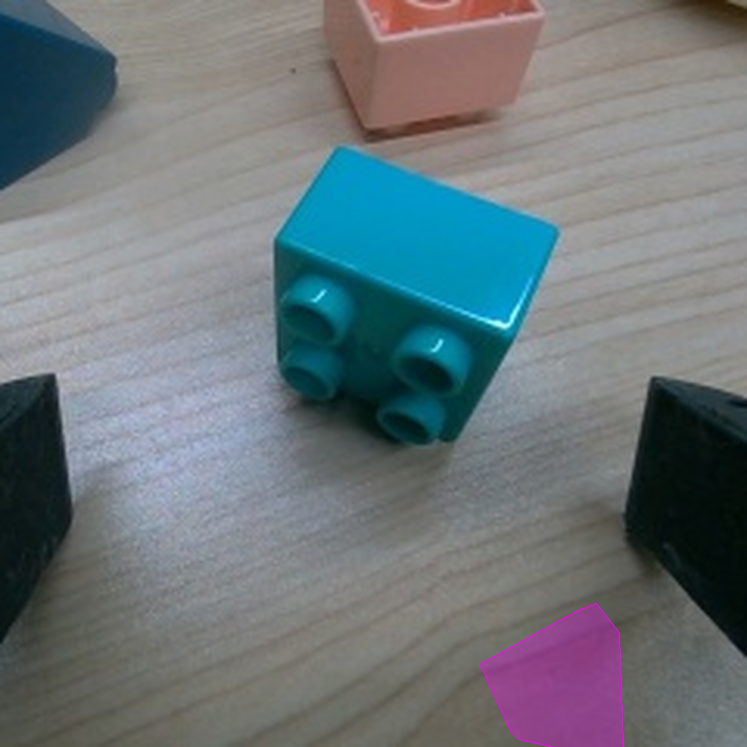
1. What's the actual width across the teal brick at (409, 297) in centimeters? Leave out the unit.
3.2
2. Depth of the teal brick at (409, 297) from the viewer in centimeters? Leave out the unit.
8.2
